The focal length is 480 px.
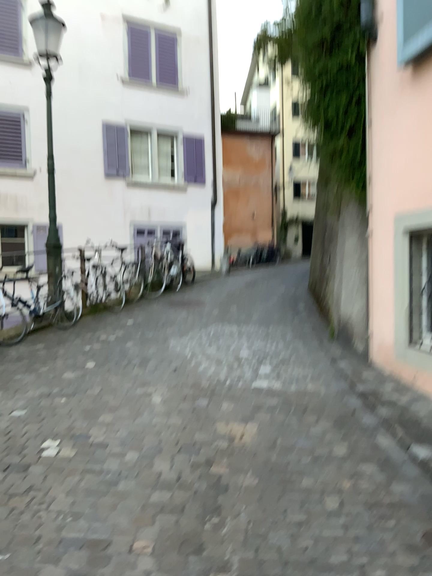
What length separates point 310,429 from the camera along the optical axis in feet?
10.4

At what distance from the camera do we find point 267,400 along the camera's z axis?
369 centimetres

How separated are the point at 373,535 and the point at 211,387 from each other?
2032 mm

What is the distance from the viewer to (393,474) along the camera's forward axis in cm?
262

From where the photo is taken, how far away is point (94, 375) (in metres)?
4.23

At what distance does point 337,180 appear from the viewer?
4.73m

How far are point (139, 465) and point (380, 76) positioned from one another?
3618mm

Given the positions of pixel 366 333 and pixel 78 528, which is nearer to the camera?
pixel 78 528

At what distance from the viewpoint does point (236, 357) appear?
479cm

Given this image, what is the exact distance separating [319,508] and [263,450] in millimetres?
633

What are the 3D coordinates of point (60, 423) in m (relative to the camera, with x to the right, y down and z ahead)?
(-1.03, 0.94, 3.20)

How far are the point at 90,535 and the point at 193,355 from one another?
2.86m

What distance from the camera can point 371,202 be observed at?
4.23m

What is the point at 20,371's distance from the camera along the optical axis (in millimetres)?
4336

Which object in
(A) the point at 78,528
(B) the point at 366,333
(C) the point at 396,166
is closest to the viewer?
(A) the point at 78,528

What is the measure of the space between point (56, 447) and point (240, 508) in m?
1.20

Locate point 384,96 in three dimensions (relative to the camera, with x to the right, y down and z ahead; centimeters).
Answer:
(141, -154, 400)

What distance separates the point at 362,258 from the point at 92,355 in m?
2.85

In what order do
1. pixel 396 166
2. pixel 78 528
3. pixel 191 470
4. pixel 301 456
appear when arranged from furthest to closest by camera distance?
pixel 396 166
pixel 301 456
pixel 191 470
pixel 78 528

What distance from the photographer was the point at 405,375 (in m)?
3.83

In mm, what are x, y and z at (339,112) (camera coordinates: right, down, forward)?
(1214, -1647, 4684)

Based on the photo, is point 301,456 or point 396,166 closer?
point 301,456
